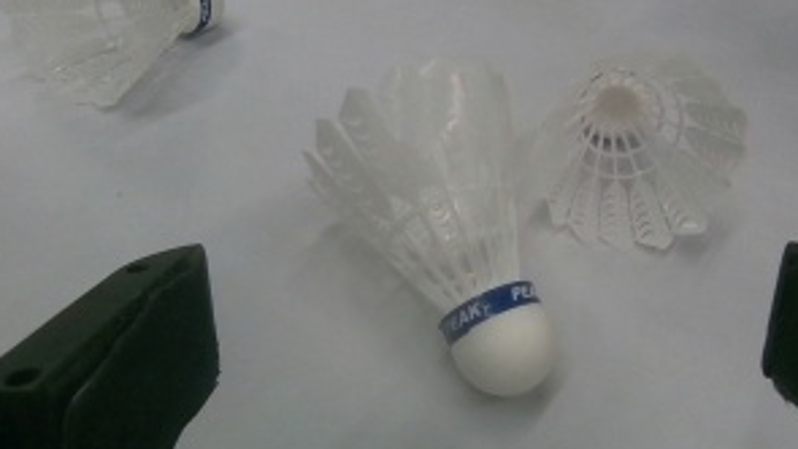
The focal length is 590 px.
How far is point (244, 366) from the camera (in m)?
0.151
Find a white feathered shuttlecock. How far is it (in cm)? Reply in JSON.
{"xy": [639, 144], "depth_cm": 22.1}
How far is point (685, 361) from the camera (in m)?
0.166
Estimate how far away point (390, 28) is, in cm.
28.6
